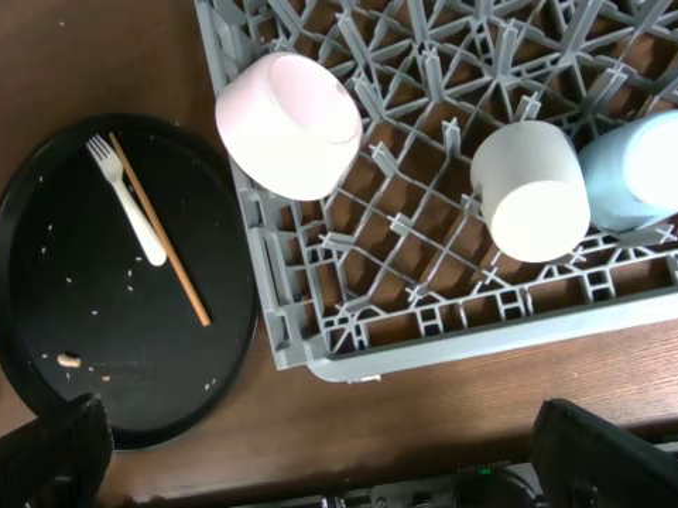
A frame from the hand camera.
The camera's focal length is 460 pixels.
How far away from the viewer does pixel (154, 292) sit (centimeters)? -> about 48.5 cm
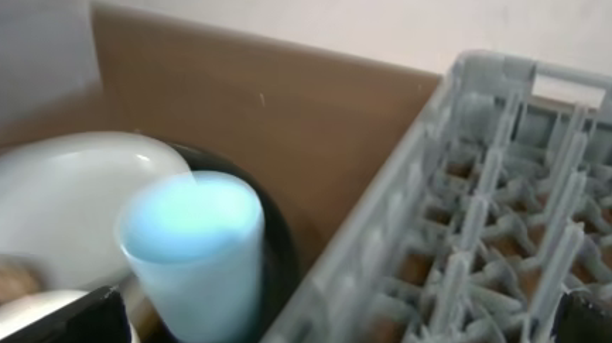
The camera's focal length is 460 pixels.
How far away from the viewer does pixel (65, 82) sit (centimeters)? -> about 55.0 cm
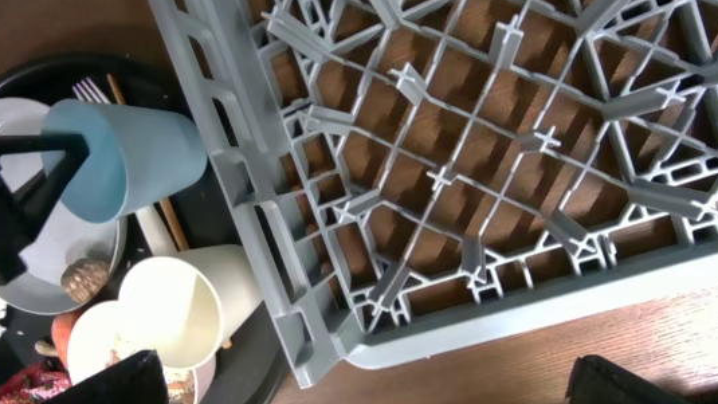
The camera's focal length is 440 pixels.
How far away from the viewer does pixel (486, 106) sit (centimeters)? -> about 28.5 cm
